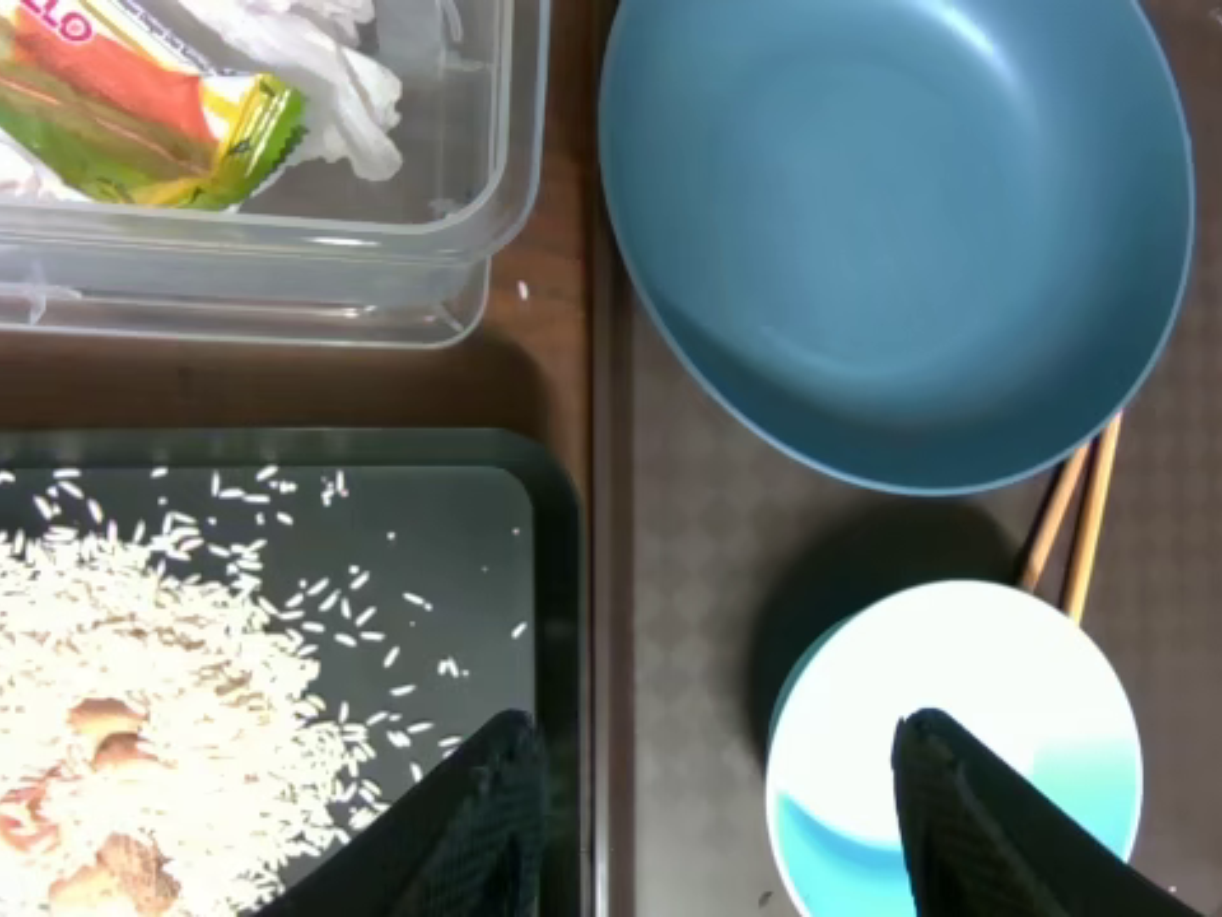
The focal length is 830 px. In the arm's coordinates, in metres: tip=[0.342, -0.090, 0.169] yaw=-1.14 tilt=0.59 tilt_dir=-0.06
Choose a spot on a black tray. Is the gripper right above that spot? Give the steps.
Black tray: pixel (551, 551)
Spot straight below the gripper: (545, 594)
Offset right in the image ~ 0.002 m
Offset up in the image ~ 0.013 m
Image right, in the arm's axes = (cos(yaw), sin(yaw)) = (cos(-1.14), sin(-1.14)) = (0.418, -0.909)
Image up, in the arm's axes = (-sin(yaw), cos(yaw)) = (0.909, 0.418)
Move = offset right * image right + offset up * image up = 0.002 * (0.418, -0.909) + 0.013 * (0.909, 0.418) = (0.013, 0.004) m
New position = tip + move = (0.342, -0.090) + (0.013, 0.004) = (0.355, -0.086) m
Distance to move = sqrt(0.013**2 + 0.004**2) = 0.014 m
Lined up (within 0.02 m)? 0.014 < 0.02, so yes
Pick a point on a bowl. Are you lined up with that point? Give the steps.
Bowl: pixel (963, 655)
Spot straight below the gripper: (545, 594)
Offset right in the image ~ 0.142 m
Offset up in the image ~ -0.022 m
Image right, in the arm's axes = (cos(yaw), sin(yaw)) = (cos(-1.14), sin(-1.14)) = (0.418, -0.909)
Image up, in the arm's axes = (-sin(yaw), cos(yaw)) = (0.909, 0.418)
Move = offset right * image right + offset up * image up = 0.142 * (0.418, -0.909) + (-0.022) * (0.909, 0.418) = (0.039, -0.138) m
New position = tip + move = (0.342, -0.090) + (0.039, -0.138) = (0.381, -0.228) m
Distance to move = sqrt(0.039**2 + (-0.138)**2) = 0.143 m
Lined up (within 0.02 m)? 0.143 >= 0.02, so no
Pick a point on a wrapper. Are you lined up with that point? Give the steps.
Wrapper: pixel (123, 103)
Spot straight below the gripper: (545, 594)
Offset right in the image ~ -0.100 m
Offset up in the image ~ 0.114 m
Image right, in the arm's axes = (cos(yaw), sin(yaw)) = (cos(-1.14), sin(-1.14)) = (0.418, -0.909)
Image up, in the arm's axes = (-sin(yaw), cos(yaw)) = (0.909, 0.418)
Move = offset right * image right + offset up * image up = -0.100 * (0.418, -0.909) + 0.114 * (0.909, 0.418) = (0.062, 0.139) m
New position = tip + move = (0.342, -0.090) + (0.062, 0.139) = (0.404, 0.049) m
Distance to move = sqrt(0.062**2 + 0.139**2) = 0.152 m
Lined up (within 0.02 m)? 0.152 >= 0.02, so no
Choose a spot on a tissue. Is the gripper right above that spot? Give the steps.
Tissue: pixel (311, 52)
Spot straight below the gripper: (545, 594)
Offset right in the image ~ -0.065 m
Offset up in the image ~ 0.137 m
Image right, in the arm's axes = (cos(yaw), sin(yaw)) = (cos(-1.14), sin(-1.14)) = (0.418, -0.909)
Image up, in the arm's axes = (-sin(yaw), cos(yaw)) = (0.909, 0.418)
Move = offset right * image right + offset up * image up = -0.065 * (0.418, -0.909) + 0.137 * (0.909, 0.418) = (0.097, 0.116) m
New position = tip + move = (0.342, -0.090) + (0.097, 0.116) = (0.439, 0.026) m
Distance to move = sqrt(0.097**2 + 0.116**2) = 0.151 m
Lined up (within 0.02 m)? 0.151 >= 0.02, so no
